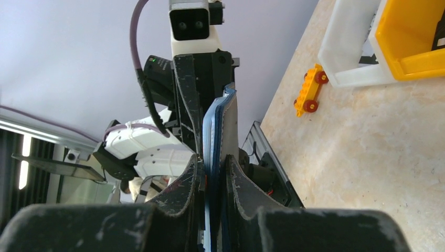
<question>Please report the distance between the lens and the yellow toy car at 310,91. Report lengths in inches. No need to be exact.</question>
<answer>Somewhere near 19 inches.</answer>
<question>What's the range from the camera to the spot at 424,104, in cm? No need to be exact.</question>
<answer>It's about 27 centimetres away.</answer>
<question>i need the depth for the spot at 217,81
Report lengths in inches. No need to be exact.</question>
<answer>About 9 inches.</answer>
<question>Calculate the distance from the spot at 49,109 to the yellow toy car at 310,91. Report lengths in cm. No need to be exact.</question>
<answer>~82 centimetres</answer>
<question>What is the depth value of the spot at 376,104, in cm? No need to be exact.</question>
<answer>Somewhere near 34 centimetres.</answer>
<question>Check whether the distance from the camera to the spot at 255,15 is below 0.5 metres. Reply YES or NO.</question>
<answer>NO</answer>
